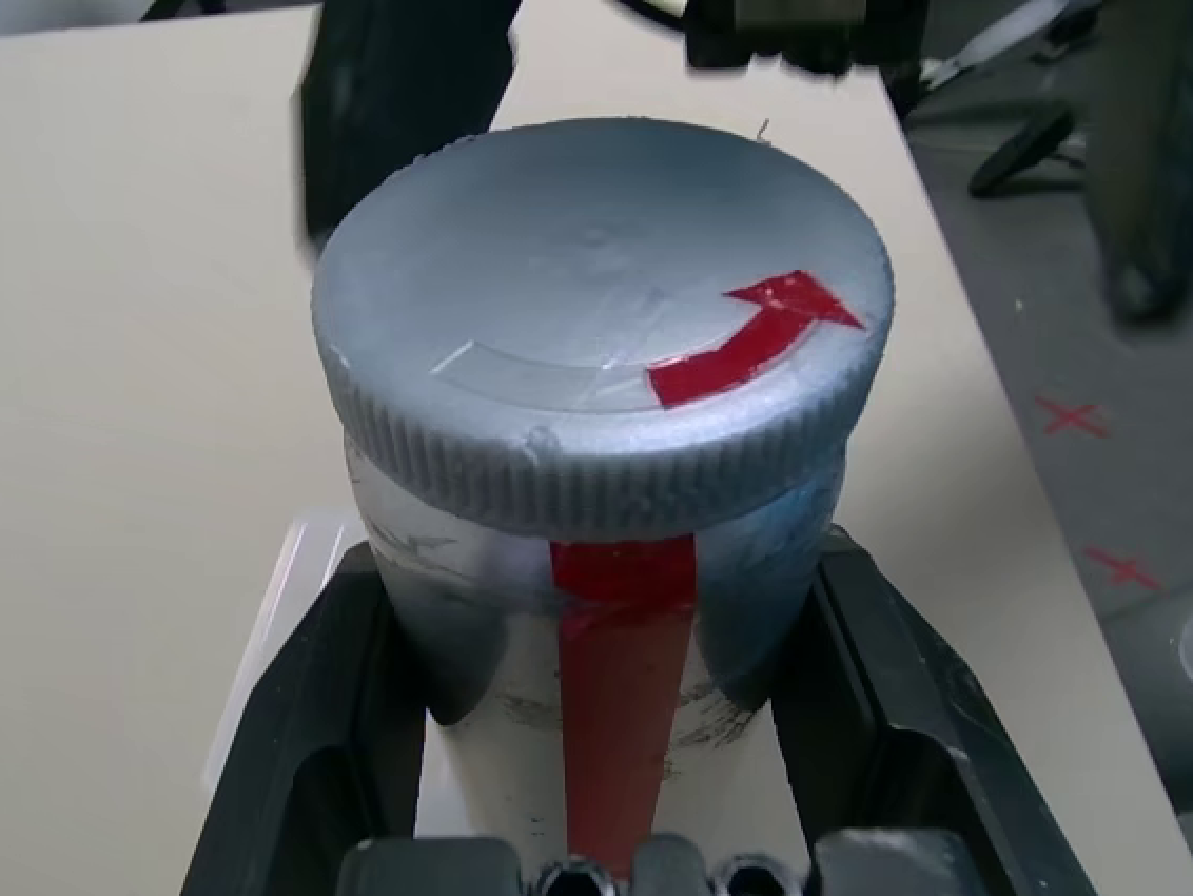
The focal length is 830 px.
Which direction, left or right, is a sideways-moving arm going if it passes over the red arrow before the round grey cap at pixel (597, 327)? Answer: Left
If the round grey cap at pixel (597, 327) is nudged a bit to the left in the camera view, does the horizontal gap between it and the red arrow shrink? Answer: No
